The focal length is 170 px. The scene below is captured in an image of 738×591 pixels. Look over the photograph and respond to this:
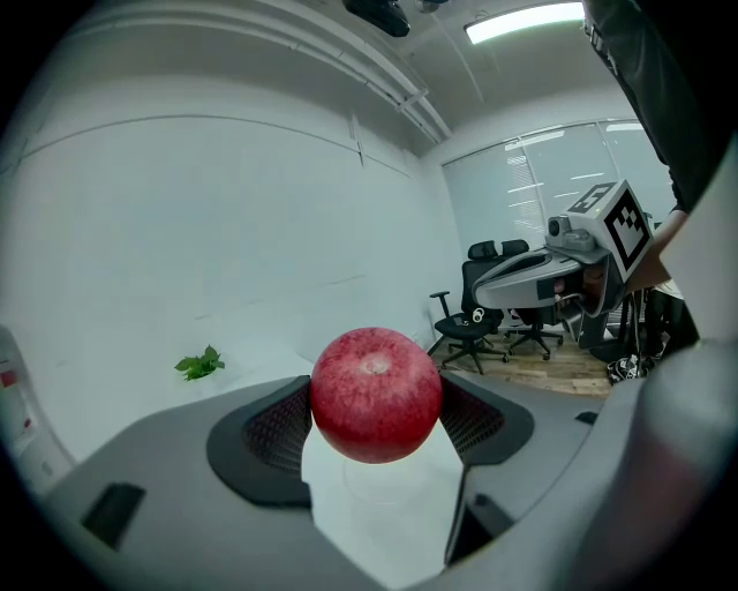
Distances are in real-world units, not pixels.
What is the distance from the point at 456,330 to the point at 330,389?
60.52 inches

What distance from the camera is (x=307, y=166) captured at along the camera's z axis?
900mm

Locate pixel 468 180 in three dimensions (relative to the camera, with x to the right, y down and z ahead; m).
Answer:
(1.221, -1.443, 1.769)

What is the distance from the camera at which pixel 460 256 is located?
212.1 cm

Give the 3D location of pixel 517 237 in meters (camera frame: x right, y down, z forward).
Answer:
(1.686, -0.681, 1.602)

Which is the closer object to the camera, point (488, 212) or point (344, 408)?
point (344, 408)

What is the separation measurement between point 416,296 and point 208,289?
1.589 m

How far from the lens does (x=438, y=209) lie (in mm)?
2106

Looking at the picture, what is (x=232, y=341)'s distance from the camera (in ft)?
2.067

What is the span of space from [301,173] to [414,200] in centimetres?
132.1

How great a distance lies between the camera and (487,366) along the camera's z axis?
1390 mm

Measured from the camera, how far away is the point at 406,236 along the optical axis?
5.283 ft

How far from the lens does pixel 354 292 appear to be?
1.141 metres

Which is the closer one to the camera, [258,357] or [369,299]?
[258,357]

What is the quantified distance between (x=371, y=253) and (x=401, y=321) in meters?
0.640

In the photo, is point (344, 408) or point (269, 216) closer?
point (344, 408)

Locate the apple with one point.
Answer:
(376, 394)

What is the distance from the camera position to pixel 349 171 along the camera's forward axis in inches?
45.08
